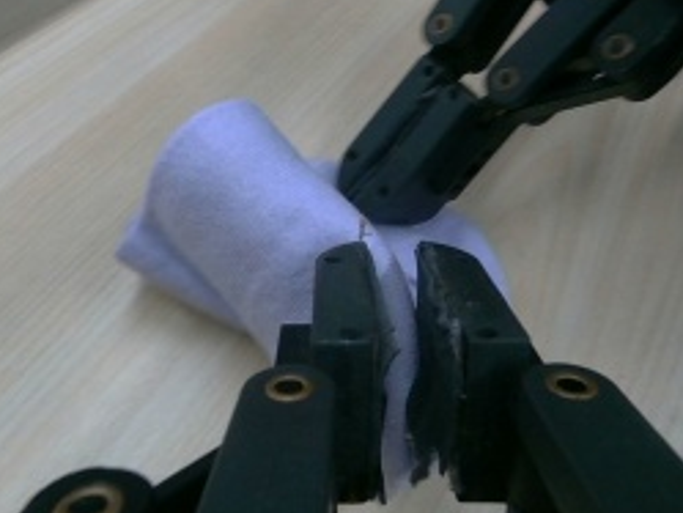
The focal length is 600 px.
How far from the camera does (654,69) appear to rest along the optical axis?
4.35 inches

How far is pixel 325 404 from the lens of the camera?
0.062m

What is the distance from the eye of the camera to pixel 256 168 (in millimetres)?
103

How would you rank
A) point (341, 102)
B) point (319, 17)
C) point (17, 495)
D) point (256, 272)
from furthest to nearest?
point (319, 17) → point (341, 102) → point (17, 495) → point (256, 272)

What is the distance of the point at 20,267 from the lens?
15.5 centimetres

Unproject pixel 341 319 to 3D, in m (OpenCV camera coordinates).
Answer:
(0.000, 0.008, 0.074)

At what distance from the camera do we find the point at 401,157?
0.450 feet

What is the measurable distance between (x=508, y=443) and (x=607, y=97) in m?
0.083

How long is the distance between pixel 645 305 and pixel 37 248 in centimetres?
17.2

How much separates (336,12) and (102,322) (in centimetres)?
14.8

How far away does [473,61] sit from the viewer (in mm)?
142

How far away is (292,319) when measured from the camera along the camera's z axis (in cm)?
10.1

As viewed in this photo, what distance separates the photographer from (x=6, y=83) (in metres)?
0.187

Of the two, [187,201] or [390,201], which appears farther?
[390,201]

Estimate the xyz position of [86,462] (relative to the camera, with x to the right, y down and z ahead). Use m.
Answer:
(-0.057, 0.046, 0.132)

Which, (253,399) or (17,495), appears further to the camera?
(17,495)

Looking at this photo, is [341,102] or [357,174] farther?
[341,102]

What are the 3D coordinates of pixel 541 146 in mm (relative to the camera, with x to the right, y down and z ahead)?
(69, -38, 204)

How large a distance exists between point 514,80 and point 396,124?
30mm

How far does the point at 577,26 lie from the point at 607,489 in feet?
0.304

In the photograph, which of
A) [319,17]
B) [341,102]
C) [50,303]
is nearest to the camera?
[50,303]

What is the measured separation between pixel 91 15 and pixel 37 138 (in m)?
0.059

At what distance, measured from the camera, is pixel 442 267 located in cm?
8.6
